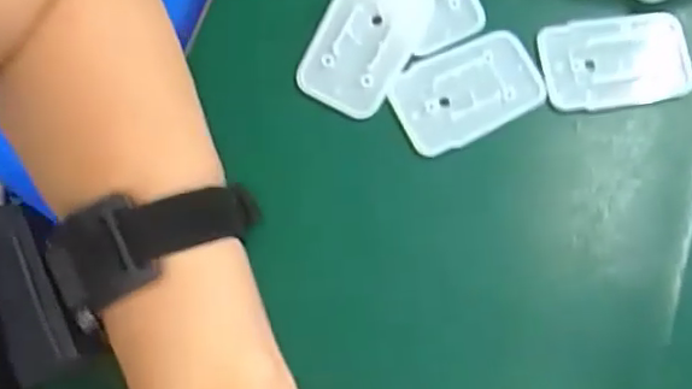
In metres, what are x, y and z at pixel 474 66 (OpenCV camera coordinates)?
(0.060, -0.060, 0.331)

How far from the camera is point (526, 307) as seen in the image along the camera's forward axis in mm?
315

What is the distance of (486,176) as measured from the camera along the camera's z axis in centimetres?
32.2

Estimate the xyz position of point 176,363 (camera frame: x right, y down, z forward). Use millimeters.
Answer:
(-59, 58, 249)

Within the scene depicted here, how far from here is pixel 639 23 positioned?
33.6 cm

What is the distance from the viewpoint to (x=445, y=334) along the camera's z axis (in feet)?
1.057

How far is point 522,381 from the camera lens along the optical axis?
1.021ft

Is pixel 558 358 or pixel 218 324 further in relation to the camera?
pixel 558 358

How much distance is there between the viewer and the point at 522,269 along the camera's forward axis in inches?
12.47

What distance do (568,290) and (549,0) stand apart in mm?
139

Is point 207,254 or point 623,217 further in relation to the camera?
point 623,217

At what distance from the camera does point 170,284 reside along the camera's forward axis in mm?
254

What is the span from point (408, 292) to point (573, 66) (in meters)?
0.131

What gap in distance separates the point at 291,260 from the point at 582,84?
0.523 feet

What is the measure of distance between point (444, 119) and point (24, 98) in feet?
0.575

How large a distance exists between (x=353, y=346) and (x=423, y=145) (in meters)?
0.098

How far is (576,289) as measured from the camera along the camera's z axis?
12.18 inches

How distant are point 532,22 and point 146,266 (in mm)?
210

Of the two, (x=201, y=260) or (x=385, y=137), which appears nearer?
(x=201, y=260)

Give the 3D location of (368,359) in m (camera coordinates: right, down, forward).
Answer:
(0.010, 0.076, 0.327)

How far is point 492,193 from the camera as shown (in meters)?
0.321
